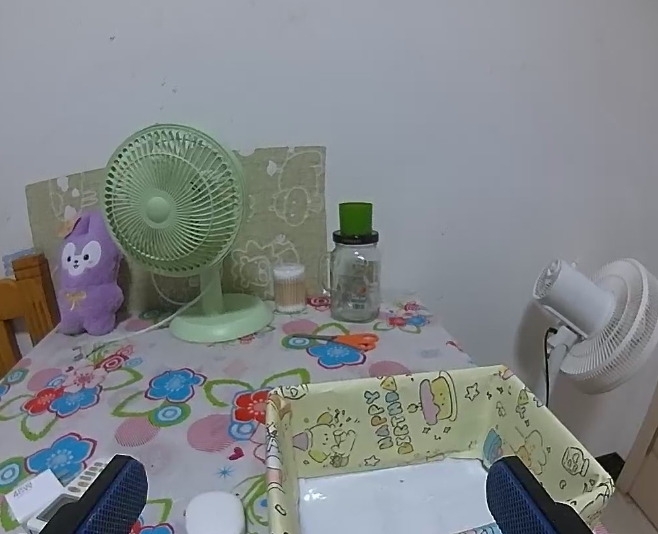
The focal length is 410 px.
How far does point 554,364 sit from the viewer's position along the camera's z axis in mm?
708

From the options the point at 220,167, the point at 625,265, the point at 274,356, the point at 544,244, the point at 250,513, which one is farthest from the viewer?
the point at 544,244

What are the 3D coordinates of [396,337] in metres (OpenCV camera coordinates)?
(0.100, 0.103, 0.593)

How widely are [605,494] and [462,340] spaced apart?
2.275 feet

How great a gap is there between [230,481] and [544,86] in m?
0.899

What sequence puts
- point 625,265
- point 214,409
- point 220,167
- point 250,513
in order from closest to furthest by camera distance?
point 250,513, point 214,409, point 220,167, point 625,265

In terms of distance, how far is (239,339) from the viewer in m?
0.589

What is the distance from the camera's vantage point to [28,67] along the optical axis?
1.895ft

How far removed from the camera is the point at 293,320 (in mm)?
655

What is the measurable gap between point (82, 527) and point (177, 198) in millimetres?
472

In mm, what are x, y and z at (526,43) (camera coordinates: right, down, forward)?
(410, -494, 693)

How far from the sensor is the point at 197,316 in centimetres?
62.7

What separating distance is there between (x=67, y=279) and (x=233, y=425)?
1.466 ft

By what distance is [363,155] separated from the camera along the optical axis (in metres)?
0.724

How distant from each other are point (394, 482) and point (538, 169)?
0.725 meters

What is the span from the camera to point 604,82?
727 mm

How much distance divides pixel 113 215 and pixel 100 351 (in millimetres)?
219

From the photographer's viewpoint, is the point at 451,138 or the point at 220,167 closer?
the point at 220,167

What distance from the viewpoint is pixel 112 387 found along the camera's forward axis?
1.498 ft

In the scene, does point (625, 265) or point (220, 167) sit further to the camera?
point (625, 265)

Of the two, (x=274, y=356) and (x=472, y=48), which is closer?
(x=274, y=356)

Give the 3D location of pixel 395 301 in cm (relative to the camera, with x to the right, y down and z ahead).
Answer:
(12.2, 6.2, 73.8)

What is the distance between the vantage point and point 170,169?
48.3 cm
